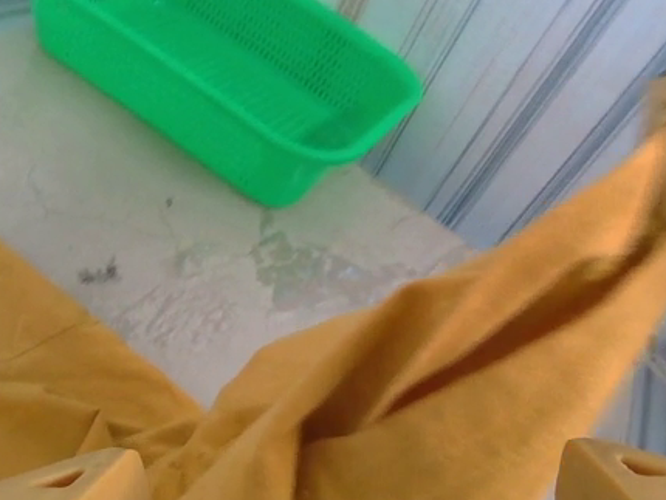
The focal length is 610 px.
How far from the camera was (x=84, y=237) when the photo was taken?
456 mm

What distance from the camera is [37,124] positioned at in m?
0.52

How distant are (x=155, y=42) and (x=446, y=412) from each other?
0.65 metres

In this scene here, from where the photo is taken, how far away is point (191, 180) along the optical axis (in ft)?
1.79

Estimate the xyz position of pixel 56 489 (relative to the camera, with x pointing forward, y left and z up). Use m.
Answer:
(0.077, 0.035, -0.031)

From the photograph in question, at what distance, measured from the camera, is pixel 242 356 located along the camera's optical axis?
1.451 feet

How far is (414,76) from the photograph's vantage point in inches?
25.25

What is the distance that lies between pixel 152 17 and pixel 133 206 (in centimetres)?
30.8

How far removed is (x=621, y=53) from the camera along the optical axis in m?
0.57

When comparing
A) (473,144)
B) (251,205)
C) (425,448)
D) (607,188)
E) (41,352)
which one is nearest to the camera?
(607,188)

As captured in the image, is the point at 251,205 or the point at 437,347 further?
the point at 251,205

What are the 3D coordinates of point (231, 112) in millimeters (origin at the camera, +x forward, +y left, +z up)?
(474, 79, 108)

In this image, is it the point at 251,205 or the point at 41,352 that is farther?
the point at 251,205

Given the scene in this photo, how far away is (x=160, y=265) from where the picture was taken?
0.47 m

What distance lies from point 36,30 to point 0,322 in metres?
0.32

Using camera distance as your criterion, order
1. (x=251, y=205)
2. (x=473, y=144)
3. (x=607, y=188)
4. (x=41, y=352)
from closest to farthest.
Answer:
(x=607, y=188) → (x=41, y=352) → (x=251, y=205) → (x=473, y=144)

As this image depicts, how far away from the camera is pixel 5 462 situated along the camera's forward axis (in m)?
0.33

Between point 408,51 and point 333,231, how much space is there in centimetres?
23.0

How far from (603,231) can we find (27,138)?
0.50 m

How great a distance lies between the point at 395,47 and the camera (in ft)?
2.18

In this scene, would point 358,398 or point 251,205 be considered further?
point 251,205

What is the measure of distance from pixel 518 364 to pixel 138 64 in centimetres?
47.3

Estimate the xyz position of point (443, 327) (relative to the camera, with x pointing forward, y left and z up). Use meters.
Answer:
(0.117, -0.021, -0.015)
